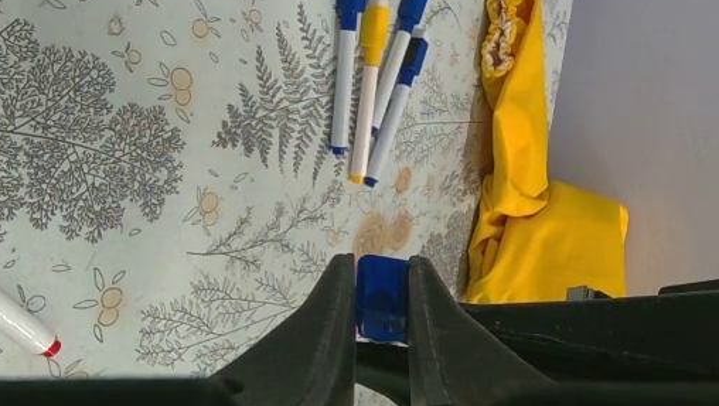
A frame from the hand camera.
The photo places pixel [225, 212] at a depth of 301 mm.
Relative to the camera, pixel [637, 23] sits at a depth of 706 mm.
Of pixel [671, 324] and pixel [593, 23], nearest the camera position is pixel [671, 324].
